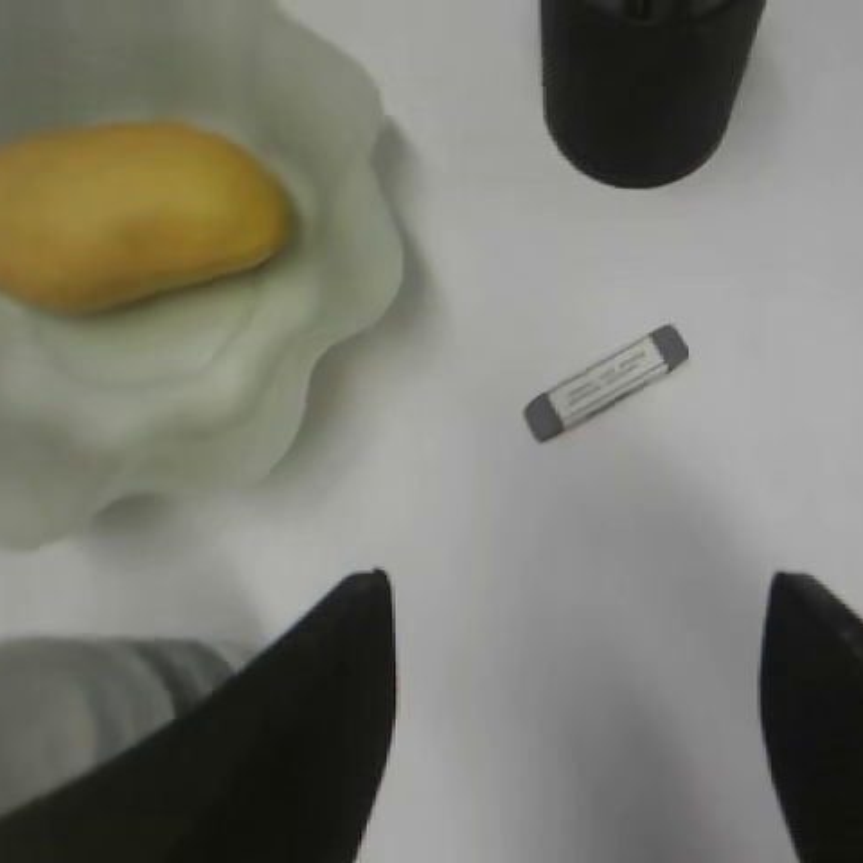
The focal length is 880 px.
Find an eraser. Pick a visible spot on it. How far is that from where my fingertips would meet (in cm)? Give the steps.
Where the fingertips would meet: at (578, 660), depth ≈ 12.0 cm
Eraser: at (655, 355), depth ≈ 33.3 cm
Ahead = object depth − fingertip depth = 33.3 − 12.0 = 21.3 cm
Right of the fingertips ≈ 3.4 cm
Down from the fingertips ≈ -5.2 cm
Distance = √(ahead² + right² + down²) = √(21.3² + 3.4² + (-5.2)²) = 22.2 cm
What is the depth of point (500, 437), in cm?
33.4
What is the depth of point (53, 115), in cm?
35.3
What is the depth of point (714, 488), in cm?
32.7
